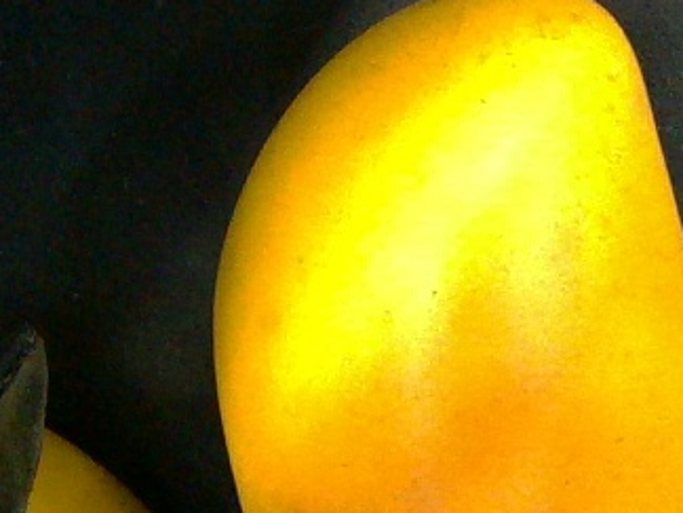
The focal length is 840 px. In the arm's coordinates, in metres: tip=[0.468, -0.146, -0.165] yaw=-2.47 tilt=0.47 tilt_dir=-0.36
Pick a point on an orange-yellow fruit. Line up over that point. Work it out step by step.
Orange-yellow fruit: pixel (492, 467)
Where the gripper would land: (387, 365)
Error right in the image ~ 0.014 m
Error up in the image ~ -0.003 m
Image right, in the arm's axes = (cos(yaw), sin(yaw)) = (cos(-2.47), sin(-2.47)) = (-0.783, -0.622)
Image up, in the arm's axes = (-sin(yaw), cos(yaw)) = (0.622, -0.783)
Move = error right * image right + error up * image up = 0.014 * (-0.783, -0.622) + (-0.003) * (0.622, -0.783) = (-0.013, -0.006) m
Target = tip + move = (0.468, -0.146) + (-0.013, -0.006) = (0.455, -0.152) m
Distance to move = sqrt((-0.013)**2 + (-0.006)**2) = 0.014 m
Already lined up (within 0.02 m)? 0.014 < 0.02, so yes
